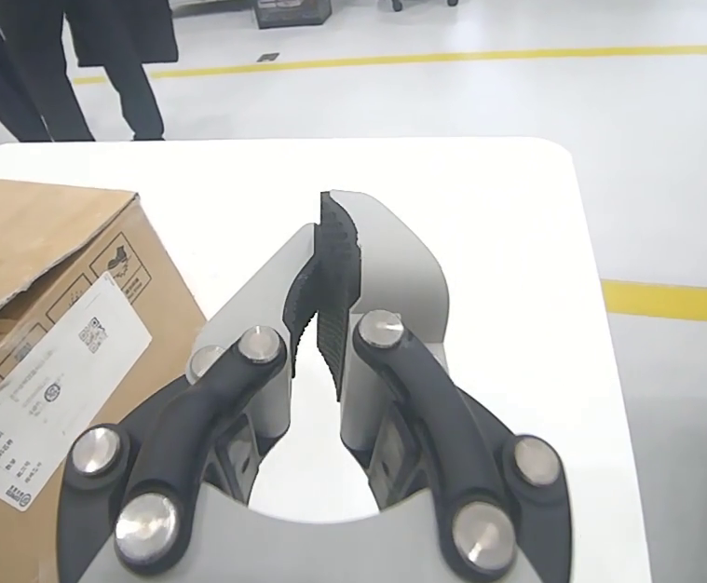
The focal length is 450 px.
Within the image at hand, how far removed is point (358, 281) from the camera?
4.11 inches

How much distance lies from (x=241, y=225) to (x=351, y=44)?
2.233m

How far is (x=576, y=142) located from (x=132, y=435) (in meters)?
1.803

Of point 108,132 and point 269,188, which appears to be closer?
point 269,188

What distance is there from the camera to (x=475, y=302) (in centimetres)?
40.5

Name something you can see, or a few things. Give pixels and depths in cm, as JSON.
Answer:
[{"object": "white label", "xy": [45, 394], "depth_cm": 26.2}]

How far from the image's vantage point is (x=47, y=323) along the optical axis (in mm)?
252

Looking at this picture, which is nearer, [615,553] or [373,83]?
[615,553]

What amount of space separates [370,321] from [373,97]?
2.049 meters

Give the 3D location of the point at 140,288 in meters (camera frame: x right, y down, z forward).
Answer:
(-0.157, -0.001, 0.318)

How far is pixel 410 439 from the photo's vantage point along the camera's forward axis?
8.0cm

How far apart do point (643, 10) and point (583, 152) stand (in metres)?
1.418

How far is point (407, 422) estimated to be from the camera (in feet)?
0.265

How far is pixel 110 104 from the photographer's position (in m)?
2.241

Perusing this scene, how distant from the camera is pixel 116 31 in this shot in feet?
4.500

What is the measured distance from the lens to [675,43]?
193.5 cm

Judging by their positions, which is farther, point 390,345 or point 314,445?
point 314,445

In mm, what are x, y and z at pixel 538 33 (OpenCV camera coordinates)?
(956, -1325, 2166)
